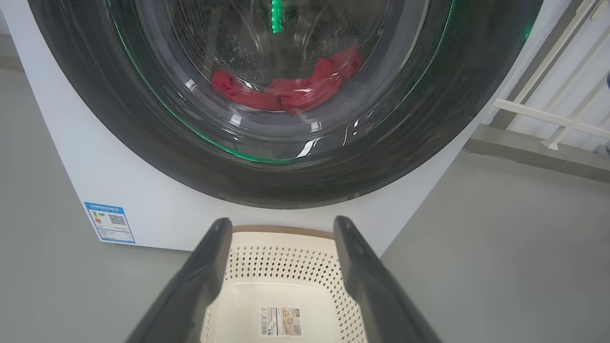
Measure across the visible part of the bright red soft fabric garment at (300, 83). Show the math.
True span: about 18.7 cm
Edge pixels: (224, 98), (355, 73)
Span in the image = sqrt((355 - 224)^2 + (98 - 73)^2) = 133 px
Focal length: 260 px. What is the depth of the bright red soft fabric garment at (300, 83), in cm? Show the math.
Distance = focal length * true span / span in the image = 260 * 18.7 / 133 = 36.6 cm
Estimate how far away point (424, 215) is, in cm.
76.0
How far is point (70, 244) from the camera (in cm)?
50.8
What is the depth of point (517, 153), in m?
1.038
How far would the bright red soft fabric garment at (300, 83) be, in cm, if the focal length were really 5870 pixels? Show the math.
Distance = focal length * true span / span in the image = 5870 * 18.7 / 133 = 825.3 cm
